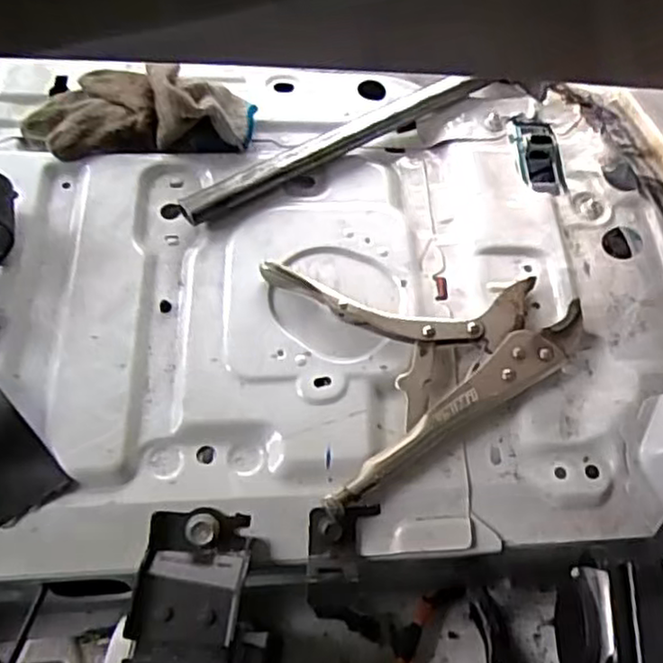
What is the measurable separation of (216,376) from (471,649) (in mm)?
262

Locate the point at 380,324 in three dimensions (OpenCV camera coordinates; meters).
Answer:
(0.033, -0.004, 0.474)

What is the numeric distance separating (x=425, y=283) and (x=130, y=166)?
0.244m

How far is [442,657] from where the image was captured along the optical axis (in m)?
0.491

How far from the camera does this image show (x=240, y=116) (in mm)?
563

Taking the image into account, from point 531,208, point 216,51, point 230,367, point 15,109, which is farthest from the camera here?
point 15,109

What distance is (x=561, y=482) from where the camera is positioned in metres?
0.440

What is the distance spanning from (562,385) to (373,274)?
153mm

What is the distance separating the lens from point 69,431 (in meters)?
0.454

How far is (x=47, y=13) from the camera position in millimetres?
404

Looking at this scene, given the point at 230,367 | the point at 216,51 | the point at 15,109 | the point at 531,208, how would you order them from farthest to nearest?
1. the point at 15,109
2. the point at 531,208
3. the point at 230,367
4. the point at 216,51

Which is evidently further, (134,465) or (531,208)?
(531,208)

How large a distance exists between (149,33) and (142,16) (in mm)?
11

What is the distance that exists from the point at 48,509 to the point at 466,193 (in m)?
0.360

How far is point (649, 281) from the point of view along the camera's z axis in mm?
498

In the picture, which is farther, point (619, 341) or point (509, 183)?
point (509, 183)

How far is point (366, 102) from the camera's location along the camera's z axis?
594 millimetres

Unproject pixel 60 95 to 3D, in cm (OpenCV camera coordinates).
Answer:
(-21.5, -18.8, 59.4)

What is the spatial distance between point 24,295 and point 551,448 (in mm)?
371

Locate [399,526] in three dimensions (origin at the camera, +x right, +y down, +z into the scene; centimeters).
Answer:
(4.3, 12.1, 43.6)

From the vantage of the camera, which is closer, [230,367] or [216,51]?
[216,51]

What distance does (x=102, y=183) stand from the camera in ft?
1.800

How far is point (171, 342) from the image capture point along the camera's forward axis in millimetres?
489
